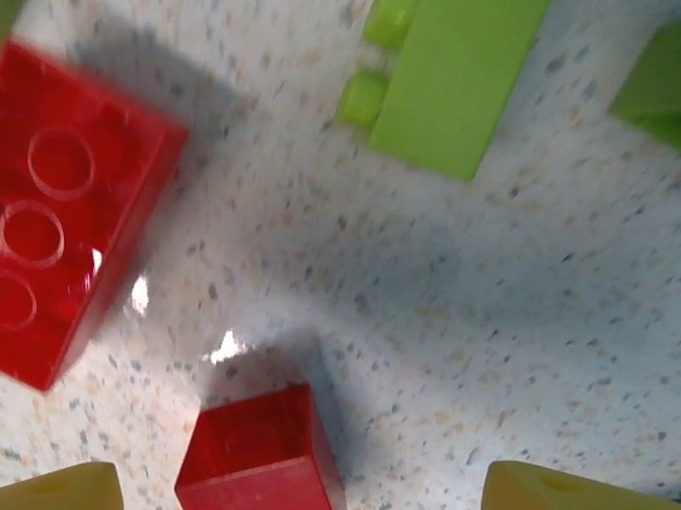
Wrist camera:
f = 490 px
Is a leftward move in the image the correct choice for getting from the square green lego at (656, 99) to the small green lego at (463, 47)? Yes
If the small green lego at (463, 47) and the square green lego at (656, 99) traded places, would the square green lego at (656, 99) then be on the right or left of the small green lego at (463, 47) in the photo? Left
